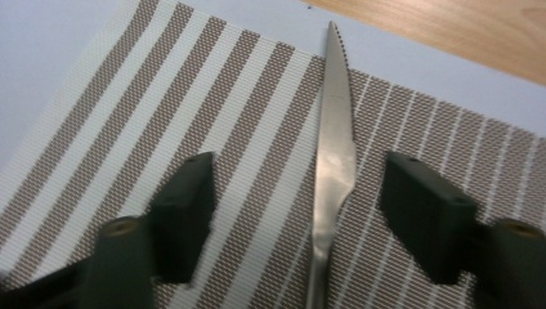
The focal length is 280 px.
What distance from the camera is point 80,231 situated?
5.52 inches

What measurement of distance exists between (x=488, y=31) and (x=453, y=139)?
0.247 ft

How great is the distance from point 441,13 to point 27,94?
0.821 feet

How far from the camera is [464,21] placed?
6.63 inches

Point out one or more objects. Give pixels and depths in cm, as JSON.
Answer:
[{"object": "striped placemat", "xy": [193, 83], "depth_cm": 16.0}]

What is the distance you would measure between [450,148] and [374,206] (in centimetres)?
5.3

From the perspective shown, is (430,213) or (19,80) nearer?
(430,213)

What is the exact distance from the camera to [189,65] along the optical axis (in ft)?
0.535

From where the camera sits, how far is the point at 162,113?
15.5 centimetres

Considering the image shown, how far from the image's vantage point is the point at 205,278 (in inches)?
5.24

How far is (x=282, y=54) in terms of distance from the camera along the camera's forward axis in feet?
0.537

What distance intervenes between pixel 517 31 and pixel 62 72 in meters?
0.271

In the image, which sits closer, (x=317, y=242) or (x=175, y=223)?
(x=175, y=223)

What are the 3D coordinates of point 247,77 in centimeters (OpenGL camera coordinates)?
(-1.4, 4.4, -16.0)

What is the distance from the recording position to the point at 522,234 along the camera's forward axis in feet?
0.202

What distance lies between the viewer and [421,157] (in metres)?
0.147

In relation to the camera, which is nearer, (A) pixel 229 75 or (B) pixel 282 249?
(B) pixel 282 249

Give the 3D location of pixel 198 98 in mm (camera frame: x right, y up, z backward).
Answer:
(-41, 31, -157)
